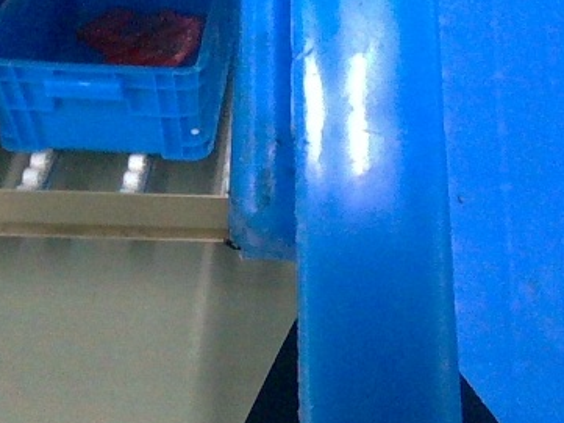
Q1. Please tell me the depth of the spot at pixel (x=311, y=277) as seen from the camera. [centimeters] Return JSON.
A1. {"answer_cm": 6.6}

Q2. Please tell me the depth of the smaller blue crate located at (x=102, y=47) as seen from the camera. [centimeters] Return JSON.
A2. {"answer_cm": 111.3}

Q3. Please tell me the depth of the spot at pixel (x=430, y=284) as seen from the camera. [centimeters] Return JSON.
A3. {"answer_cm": 6.5}

